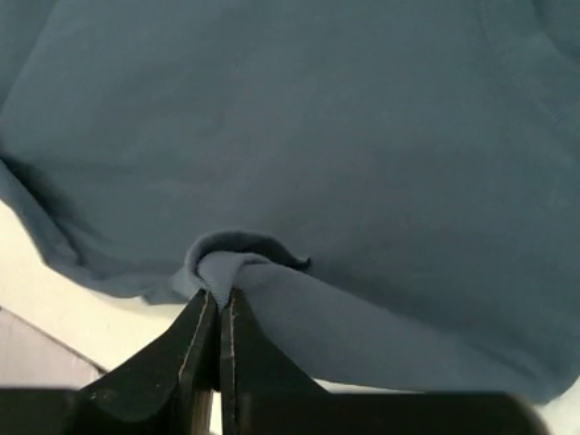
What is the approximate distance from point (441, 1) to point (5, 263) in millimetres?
430

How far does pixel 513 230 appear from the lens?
0.884ft

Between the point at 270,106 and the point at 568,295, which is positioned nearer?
the point at 568,295

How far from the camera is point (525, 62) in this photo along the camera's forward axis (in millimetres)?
270

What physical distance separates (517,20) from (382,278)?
149 mm

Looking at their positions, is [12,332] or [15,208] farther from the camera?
[12,332]

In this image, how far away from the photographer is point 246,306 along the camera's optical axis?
12.1 cm

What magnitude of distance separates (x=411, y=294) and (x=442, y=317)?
0.81 inches

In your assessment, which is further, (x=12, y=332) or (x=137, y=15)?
(x=12, y=332)

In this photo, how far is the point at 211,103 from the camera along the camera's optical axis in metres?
0.356

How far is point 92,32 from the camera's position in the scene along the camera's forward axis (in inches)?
15.98

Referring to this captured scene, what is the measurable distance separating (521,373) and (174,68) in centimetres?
28.9

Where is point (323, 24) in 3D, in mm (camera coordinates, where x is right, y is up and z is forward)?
(20, 115, 318)

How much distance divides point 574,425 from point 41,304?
0.410 meters

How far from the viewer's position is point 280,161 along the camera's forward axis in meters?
0.332

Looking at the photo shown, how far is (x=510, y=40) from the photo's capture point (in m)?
0.273

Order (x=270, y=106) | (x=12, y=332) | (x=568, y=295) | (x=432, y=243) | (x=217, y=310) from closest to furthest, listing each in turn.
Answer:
(x=217, y=310) → (x=568, y=295) → (x=432, y=243) → (x=270, y=106) → (x=12, y=332)

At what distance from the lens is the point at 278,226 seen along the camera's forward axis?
1.079 ft

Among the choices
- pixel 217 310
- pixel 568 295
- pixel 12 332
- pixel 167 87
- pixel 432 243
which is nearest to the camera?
pixel 217 310

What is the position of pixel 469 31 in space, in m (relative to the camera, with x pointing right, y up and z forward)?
(0.093, 0.097, 0.282)

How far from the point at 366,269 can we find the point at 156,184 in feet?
0.555

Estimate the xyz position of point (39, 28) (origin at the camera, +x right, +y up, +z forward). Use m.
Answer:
(-0.220, 0.166, 0.441)

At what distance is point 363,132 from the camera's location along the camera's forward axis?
1.007ft
